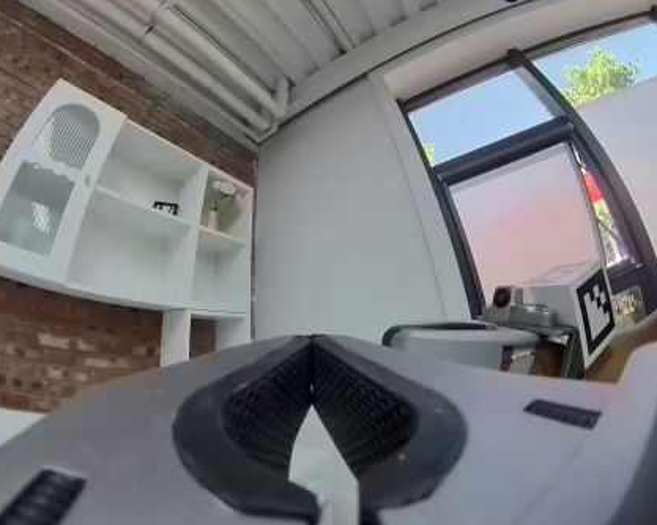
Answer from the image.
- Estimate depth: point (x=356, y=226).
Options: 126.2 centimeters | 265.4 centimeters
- 126.2 centimeters
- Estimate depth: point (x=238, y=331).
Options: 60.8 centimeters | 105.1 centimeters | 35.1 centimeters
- 105.1 centimeters
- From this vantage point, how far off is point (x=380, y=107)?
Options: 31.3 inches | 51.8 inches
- 51.8 inches
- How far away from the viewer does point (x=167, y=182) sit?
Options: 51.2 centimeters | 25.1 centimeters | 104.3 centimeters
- 104.3 centimeters
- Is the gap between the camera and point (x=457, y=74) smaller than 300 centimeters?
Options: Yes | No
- Yes
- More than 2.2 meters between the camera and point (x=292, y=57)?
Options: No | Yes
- No
